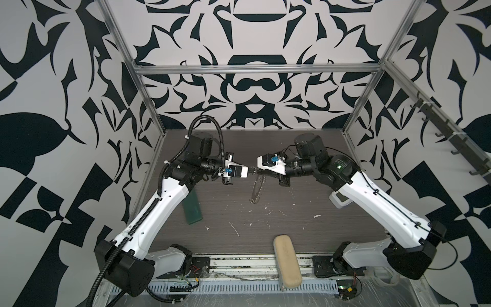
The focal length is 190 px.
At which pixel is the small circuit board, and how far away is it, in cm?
(345, 288), 72.5 cm
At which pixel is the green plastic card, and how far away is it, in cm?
(193, 210), 88.1 cm
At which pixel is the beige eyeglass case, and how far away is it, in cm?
(289, 271), 71.8 cm
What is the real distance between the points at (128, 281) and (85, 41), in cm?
78.1
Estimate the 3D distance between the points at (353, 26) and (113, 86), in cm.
105.5
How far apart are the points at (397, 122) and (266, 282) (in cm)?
87.0
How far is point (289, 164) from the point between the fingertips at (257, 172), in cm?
12.5
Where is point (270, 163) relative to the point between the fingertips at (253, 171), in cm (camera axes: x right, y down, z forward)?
4.1, -3.3, -12.4
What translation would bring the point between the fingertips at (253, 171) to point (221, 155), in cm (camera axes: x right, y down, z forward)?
-9.0, -5.4, -12.8
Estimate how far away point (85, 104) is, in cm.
67.4
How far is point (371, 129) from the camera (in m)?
1.042
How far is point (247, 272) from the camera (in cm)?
74.6
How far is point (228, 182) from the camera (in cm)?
58.9
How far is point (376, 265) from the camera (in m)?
0.543
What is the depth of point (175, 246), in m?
0.664
